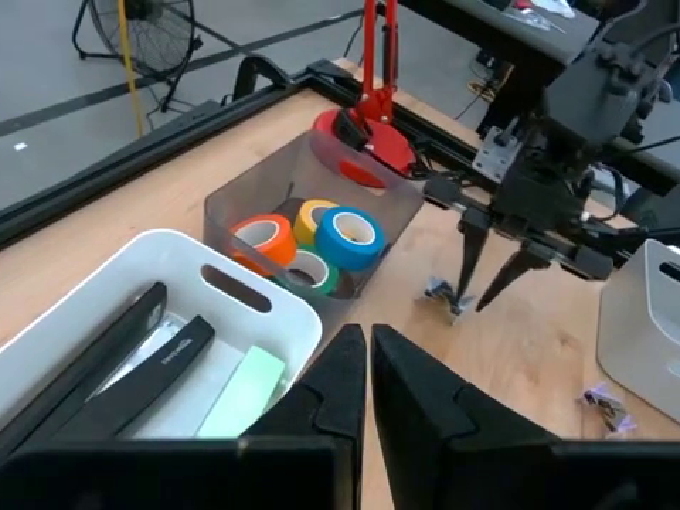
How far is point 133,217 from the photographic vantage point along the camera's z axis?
0.409 m

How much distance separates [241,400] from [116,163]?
27.6 cm

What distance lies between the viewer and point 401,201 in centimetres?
48.4

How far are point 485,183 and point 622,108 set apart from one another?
33.7 cm

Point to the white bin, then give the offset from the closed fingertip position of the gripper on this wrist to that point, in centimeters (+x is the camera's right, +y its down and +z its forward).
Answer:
(51, 326), offset (-16.6, 2.0, 13.7)

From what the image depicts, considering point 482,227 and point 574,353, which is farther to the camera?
point 574,353

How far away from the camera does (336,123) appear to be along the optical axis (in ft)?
1.902

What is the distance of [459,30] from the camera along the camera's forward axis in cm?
91.1

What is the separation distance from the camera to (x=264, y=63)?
2.110 ft

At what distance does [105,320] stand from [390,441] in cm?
26.4

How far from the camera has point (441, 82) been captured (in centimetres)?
320.0

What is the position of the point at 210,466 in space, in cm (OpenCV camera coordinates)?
(-1.0, 1.7, 3.5)

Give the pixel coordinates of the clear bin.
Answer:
(237,206)

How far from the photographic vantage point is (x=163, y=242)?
30.9cm

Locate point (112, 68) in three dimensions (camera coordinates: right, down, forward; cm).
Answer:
(-107.2, -87.8, 211.3)

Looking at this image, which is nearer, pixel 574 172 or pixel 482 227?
pixel 574 172

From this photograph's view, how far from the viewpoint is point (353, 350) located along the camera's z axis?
0.089 metres

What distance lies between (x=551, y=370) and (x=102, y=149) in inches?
68.97

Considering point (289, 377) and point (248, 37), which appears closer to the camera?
point (289, 377)
